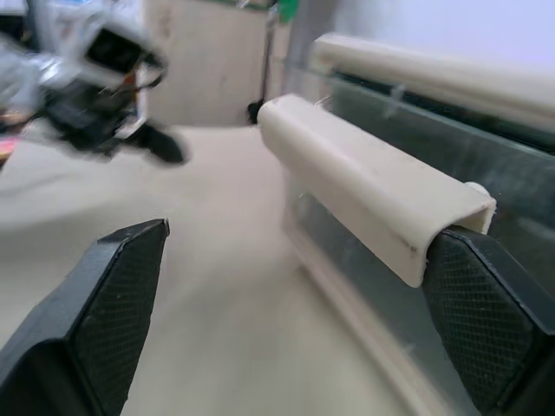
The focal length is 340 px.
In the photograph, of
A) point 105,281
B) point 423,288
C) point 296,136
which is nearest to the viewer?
point 105,281

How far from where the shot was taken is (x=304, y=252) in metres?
0.284

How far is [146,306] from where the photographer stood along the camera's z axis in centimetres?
8.3

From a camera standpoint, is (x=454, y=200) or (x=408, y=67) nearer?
(x=454, y=200)

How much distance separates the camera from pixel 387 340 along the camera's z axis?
210 millimetres

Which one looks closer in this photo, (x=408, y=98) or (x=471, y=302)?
(x=471, y=302)

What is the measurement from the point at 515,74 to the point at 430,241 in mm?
93

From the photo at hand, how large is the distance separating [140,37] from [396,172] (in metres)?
0.245

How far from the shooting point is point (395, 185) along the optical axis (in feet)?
0.335

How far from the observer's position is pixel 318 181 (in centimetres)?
13.8

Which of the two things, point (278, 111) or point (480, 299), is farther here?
point (278, 111)

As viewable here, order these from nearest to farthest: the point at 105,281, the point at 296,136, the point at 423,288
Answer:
the point at 105,281 → the point at 423,288 → the point at 296,136

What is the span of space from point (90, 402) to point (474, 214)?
0.322ft

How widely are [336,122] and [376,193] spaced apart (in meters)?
0.060

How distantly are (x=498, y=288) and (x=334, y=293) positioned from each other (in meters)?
0.193

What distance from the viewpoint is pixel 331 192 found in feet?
0.425

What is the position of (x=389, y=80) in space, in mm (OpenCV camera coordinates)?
(65, -71, 188)

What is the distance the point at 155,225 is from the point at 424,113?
0.504ft

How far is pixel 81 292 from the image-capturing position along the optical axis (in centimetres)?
6.2

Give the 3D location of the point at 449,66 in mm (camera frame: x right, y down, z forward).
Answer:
(79, -64, 152)

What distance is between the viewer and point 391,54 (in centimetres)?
17.9

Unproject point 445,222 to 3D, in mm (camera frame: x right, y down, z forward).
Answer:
(44, 4, 87)

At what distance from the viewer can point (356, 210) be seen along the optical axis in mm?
114
